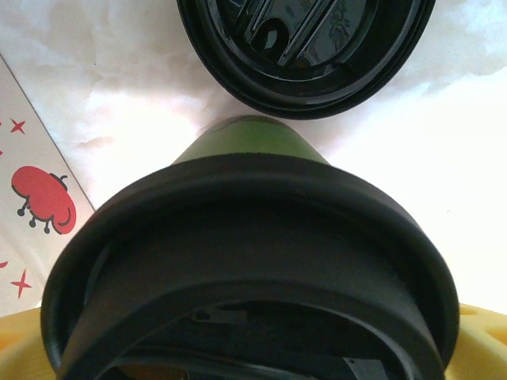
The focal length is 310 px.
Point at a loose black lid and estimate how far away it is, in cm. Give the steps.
Location: (304, 56)
Opposite edges: (201, 59), (406, 59)
Apparent size = 406 - 201 = 205 px
Actual size ≈ 7.6 cm
Distance from the camera = focal length · actual size / apparent size = 310 · 7.6 / 205 = 11.5 cm
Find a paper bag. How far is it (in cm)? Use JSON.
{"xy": [32, 190], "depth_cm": 14.2}
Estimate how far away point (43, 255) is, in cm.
13.9
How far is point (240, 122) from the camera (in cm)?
14.1
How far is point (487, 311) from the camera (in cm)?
7.8
